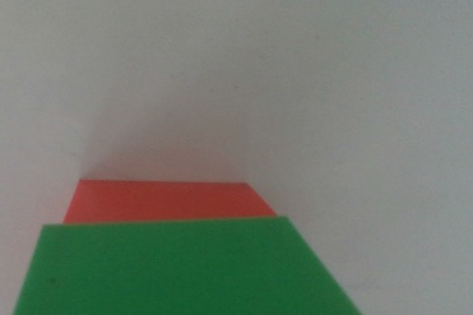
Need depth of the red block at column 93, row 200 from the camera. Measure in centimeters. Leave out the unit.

15.8

